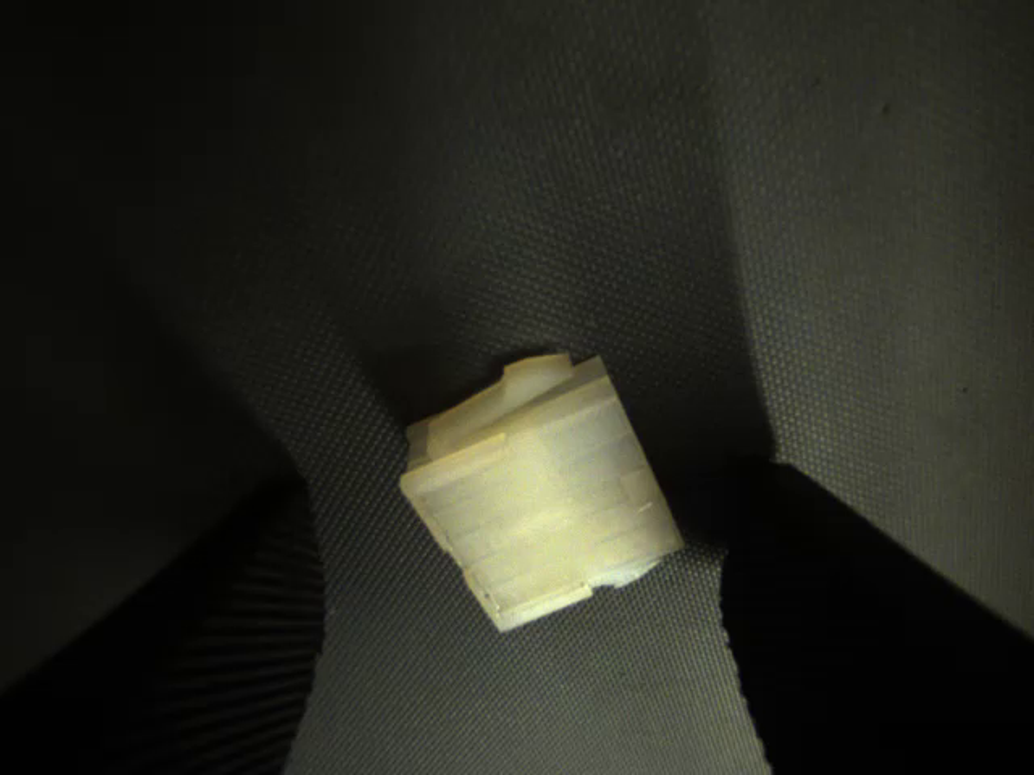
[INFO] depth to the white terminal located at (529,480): 0.112 metres
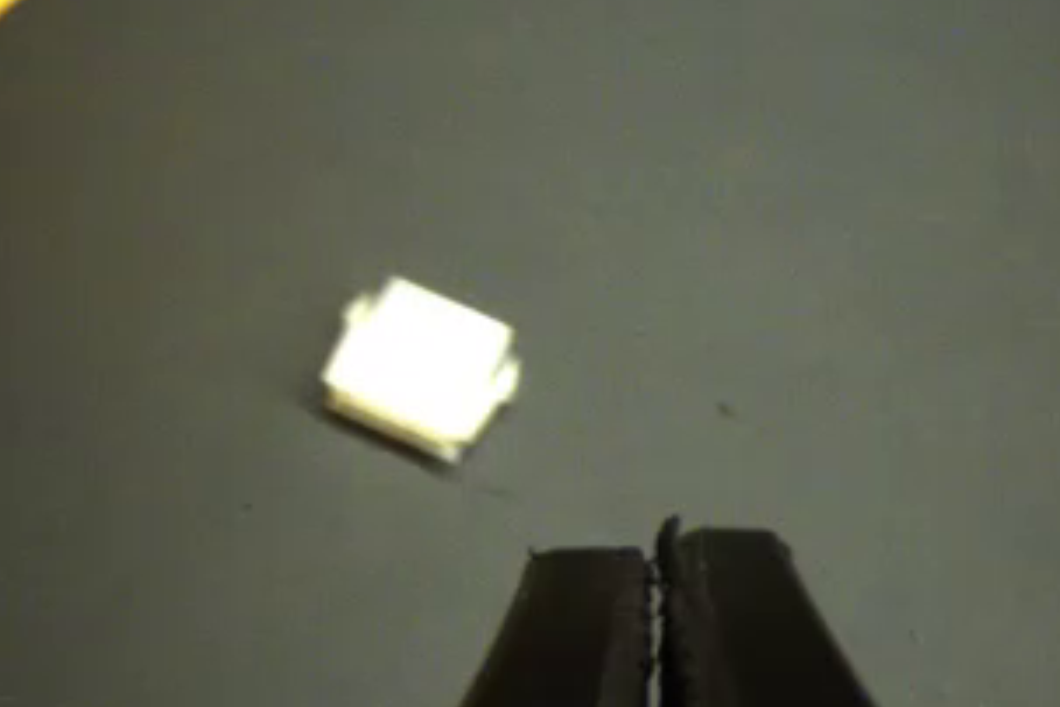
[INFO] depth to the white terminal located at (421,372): 0.299 metres
